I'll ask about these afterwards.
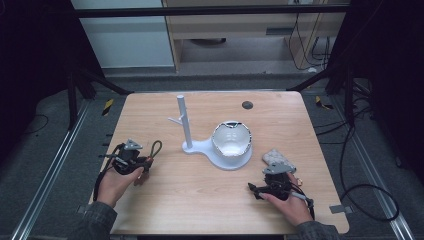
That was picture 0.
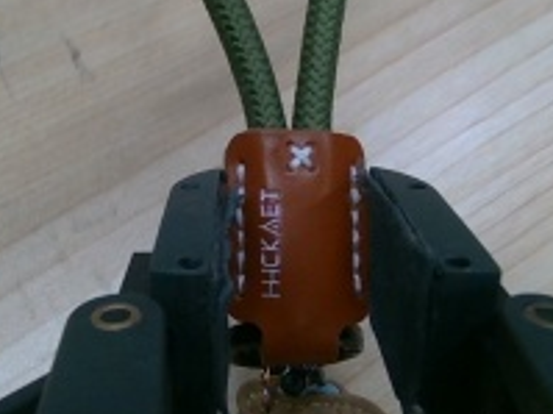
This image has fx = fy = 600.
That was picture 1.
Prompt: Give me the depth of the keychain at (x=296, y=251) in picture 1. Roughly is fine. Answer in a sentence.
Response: That's 98 millimeters.

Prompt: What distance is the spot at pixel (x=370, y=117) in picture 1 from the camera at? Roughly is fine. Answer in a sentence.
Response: It's 166 millimeters away.

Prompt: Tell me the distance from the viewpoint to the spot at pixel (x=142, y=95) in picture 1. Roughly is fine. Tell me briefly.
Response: Around 164 millimeters.

